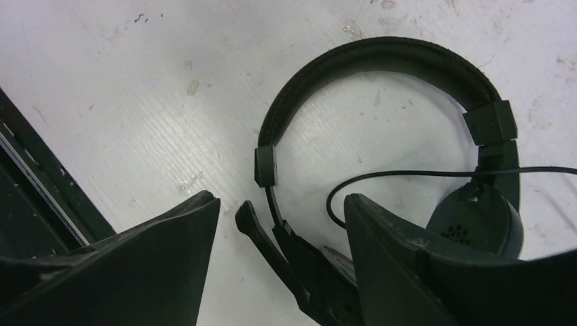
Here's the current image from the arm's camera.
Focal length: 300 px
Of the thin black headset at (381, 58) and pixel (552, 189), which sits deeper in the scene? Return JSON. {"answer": "pixel (552, 189)"}
